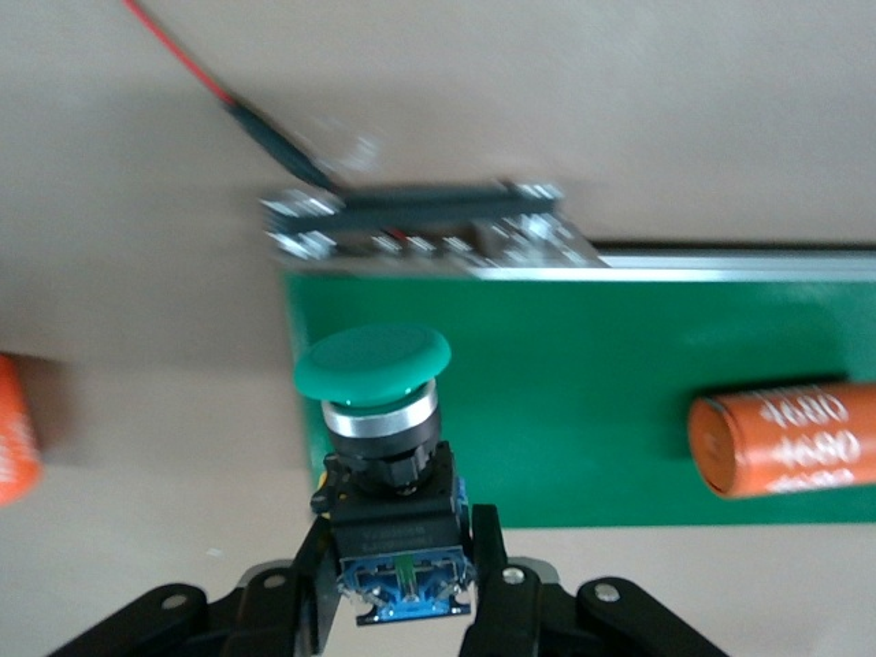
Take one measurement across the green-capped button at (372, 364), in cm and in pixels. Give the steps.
Physical size ≈ 3.8 cm
Endpoints: (297, 364), (446, 364)
Apparent size = 446 − 297 = 149 px
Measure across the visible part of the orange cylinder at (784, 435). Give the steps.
Physical size ≈ 4.6 cm
Endpoints: (780, 389), (790, 491)
Apparent size = √((790 − 780)² + (491 − 389)²) = 102 px
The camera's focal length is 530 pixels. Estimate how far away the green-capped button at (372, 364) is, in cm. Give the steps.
Distance from the camera = focal length × physical size / apparent size = 530 × 3.8 / 149 = 13.5 cm
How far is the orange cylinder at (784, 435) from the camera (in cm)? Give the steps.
Distance from the camera = focal length × physical size / apparent size = 530 × 4.6 / 102 = 23.9 cm
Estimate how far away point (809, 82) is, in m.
0.25
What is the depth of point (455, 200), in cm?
22.8
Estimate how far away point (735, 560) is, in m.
0.42
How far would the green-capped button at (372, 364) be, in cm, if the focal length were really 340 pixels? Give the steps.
Distance from the camera = focal length × physical size / apparent size = 340 × 3.8 / 149 = 8.7 cm
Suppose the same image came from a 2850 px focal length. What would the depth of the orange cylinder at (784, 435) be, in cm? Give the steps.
Distance from the camera = focal length × physical size / apparent size = 2850 × 4.6 / 102 = 128.5 cm
